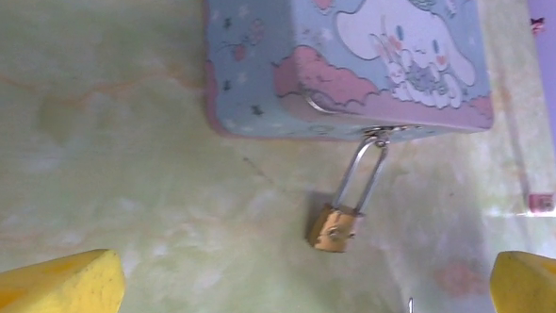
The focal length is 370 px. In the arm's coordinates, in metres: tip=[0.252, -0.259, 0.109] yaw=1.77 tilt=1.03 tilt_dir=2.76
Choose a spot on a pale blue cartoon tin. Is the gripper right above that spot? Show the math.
Pale blue cartoon tin: at (342, 23)
Where the gripper would land: (161, 241)
Error right in the image ≈ 0.035 m
Error up in the image ≈ 0.090 m
Image right, in the arm's axes = (cos(yaw), sin(yaw)) = (cos(1.77), sin(1.77)) = (-0.198, 0.980)
Image up, in the arm's axes = (-sin(yaw), cos(yaw)) = (-0.980, -0.198)
Move = error right * image right + error up * image up = 0.035 * (-0.198, 0.980) + 0.090 * (-0.980, -0.198) = (-0.095, 0.016) m
Goal = tip + move = (0.252, -0.259) + (-0.095, 0.016) = (0.157, -0.243) m
Distance to move = sqrt((-0.095)^2 + 0.016^2) = 0.096 m
Lined up (within 0.02 m)? 0.096 >= 0.02, so no
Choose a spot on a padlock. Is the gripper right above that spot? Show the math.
Padlock: at (334, 229)
Where the gripper would land: (161, 241)
Error right in the image ≈ 0.090 m
Error up in the image ≈ 0.007 m
Image right, in the arm's axes = (cos(yaw), sin(yaw)) = (cos(1.77), sin(1.77)) = (-0.198, 0.980)
Image up, in the arm's axes = (-sin(yaw), cos(yaw)) = (-0.980, -0.198)
Move = error right * image right + error up * image up = 0.090 * (-0.198, 0.980) + 0.007 * (-0.980, -0.198) = (-0.025, 0.087) m
Goal = tip + move = (0.252, -0.259) + (-0.025, 0.087) = (0.227, -0.172) m
Distance to move = sqrt((-0.025)^2 + 0.087^2) = 0.091 m
Lined up (within 0.02 m)? 0.091 >= 0.02, so no
